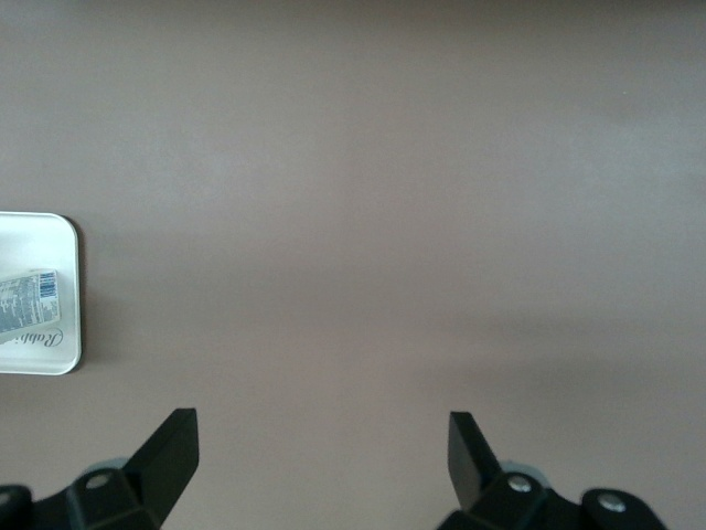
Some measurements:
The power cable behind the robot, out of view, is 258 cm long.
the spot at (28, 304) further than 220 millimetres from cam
Yes.
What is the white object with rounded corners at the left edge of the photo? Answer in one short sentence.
It looks like a shallow white tray, only partly in view.
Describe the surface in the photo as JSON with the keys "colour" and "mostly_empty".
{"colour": "greyish beige", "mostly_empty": true}
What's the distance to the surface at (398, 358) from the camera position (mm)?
577 millimetres.
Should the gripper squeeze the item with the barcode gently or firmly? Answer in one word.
Gently
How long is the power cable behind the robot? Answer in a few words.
258 cm long
